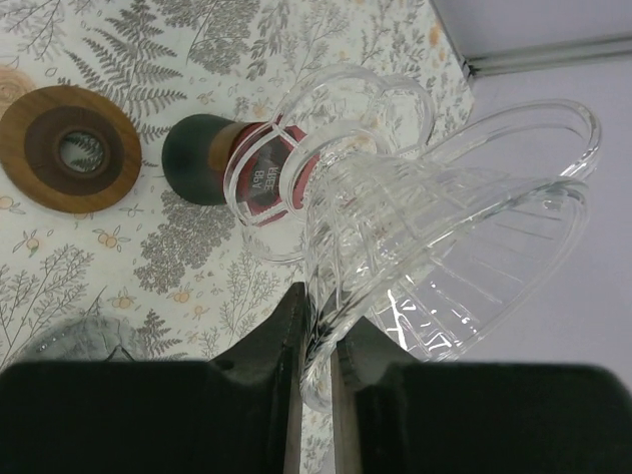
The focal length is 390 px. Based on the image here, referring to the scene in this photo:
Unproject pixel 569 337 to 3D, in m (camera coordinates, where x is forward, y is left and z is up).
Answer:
(0.509, -0.336, -0.133)

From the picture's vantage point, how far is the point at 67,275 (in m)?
0.335

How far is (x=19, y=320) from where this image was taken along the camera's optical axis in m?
0.317

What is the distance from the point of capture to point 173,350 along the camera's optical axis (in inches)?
16.44

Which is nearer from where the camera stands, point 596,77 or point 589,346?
point 589,346

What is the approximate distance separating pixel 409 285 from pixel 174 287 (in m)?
0.304

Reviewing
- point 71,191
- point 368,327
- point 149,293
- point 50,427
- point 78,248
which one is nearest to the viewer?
point 50,427

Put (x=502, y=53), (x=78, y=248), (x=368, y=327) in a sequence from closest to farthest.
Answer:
(x=368, y=327) → (x=78, y=248) → (x=502, y=53)

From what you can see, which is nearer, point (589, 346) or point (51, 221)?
point (51, 221)

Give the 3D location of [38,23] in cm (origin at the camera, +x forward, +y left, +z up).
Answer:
(29.2, 20.6, 15.8)

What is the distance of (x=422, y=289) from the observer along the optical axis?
165 mm

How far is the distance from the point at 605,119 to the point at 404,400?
74.5 cm

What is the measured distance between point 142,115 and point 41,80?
0.077m

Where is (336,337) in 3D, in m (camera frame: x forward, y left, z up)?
(0.097, -0.005, -0.025)

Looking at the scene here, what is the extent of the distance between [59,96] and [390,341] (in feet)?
1.071

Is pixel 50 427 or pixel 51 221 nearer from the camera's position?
pixel 50 427

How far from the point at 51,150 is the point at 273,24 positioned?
0.264 metres

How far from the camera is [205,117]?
0.375 m

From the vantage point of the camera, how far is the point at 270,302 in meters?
0.500

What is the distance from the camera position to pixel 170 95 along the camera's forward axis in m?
0.368

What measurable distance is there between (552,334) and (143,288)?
20.31 inches

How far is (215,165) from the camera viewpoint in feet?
1.054

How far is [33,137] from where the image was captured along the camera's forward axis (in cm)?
29.0
